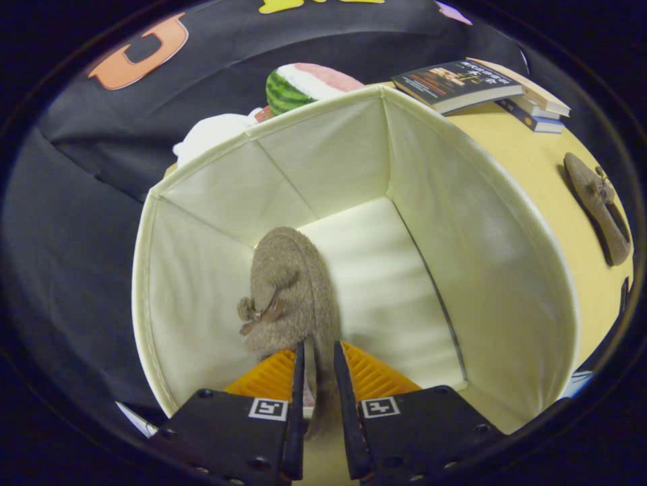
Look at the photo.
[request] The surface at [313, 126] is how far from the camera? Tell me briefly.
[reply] Approximately 0.13m.
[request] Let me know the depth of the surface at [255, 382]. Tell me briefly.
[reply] 0.08m.
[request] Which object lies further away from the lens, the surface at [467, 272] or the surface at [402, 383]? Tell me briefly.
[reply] The surface at [467, 272] is deeper.
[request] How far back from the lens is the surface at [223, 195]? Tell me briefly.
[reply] It's 0.16m away.
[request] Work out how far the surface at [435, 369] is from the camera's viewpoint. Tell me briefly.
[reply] 0.15m.
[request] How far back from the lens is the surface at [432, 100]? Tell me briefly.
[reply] Maybe 0.26m.
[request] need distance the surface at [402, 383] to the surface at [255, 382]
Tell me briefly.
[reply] approx 0.07m
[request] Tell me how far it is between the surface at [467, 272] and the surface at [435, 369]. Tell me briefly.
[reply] It's about 0.12m.
